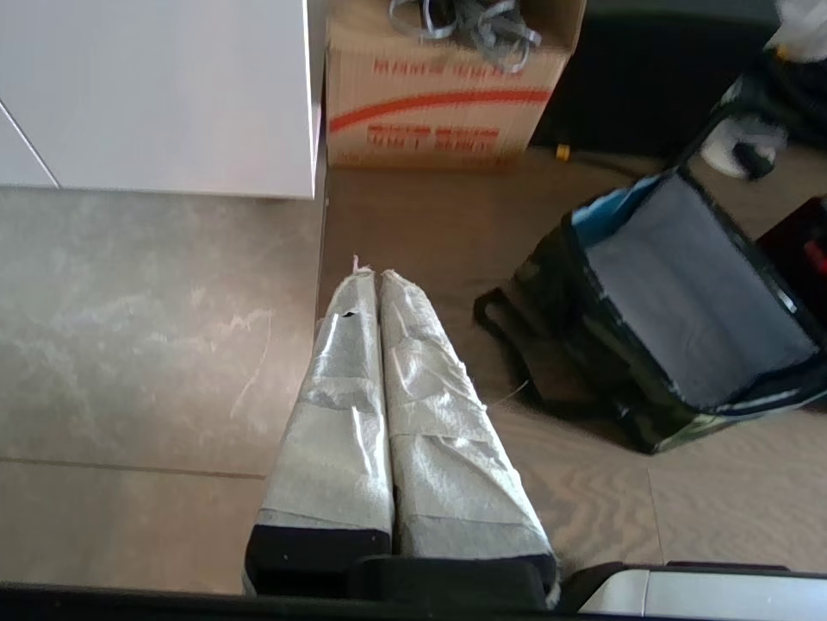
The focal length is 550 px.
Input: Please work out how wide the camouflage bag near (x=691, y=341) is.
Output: The camouflage bag near (x=691, y=341): about 29.6 centimeters.
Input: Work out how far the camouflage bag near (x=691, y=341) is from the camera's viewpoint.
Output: 75.4 centimeters.
